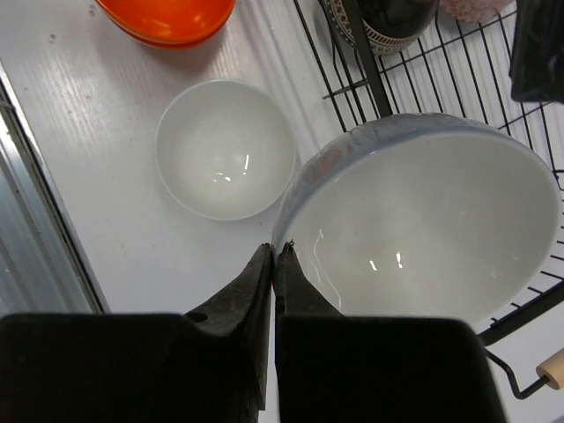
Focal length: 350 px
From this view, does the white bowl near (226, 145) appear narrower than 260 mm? Yep.
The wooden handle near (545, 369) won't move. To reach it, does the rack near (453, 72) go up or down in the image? Down.
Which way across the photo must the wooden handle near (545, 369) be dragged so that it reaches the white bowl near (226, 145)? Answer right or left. Left.
